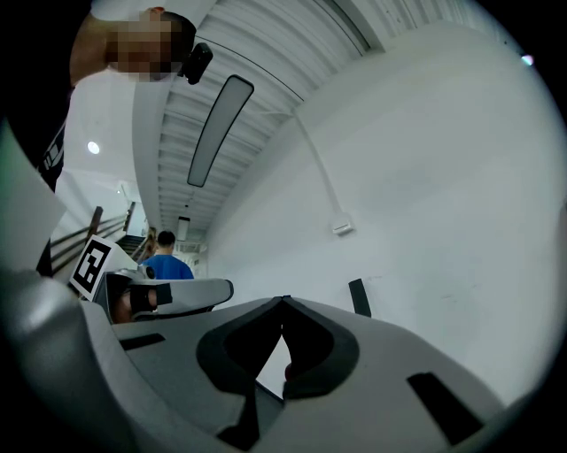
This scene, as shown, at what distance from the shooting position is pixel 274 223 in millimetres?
1038

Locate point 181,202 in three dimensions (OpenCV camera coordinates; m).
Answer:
(-1.879, -0.468, 2.065)

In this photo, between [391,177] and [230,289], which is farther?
[391,177]

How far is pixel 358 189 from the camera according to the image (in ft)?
1.889

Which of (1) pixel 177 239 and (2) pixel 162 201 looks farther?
(1) pixel 177 239

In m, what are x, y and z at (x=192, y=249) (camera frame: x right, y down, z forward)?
(-2.906, 0.708, 3.736)

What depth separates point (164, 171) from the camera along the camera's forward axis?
1395 millimetres

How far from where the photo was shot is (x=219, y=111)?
2.376 feet

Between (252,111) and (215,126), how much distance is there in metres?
0.488

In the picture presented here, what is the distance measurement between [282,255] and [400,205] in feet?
2.402

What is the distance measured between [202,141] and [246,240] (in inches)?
40.23

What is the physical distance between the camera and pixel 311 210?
780 mm

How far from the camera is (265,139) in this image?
4.581ft

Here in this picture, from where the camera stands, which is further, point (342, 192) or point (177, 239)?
point (177, 239)

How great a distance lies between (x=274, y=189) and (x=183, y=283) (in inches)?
42.72

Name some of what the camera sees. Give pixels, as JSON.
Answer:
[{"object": "nozzle", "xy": [360, 297]}]

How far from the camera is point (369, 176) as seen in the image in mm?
539

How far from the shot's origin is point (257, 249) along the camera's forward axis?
1165 millimetres
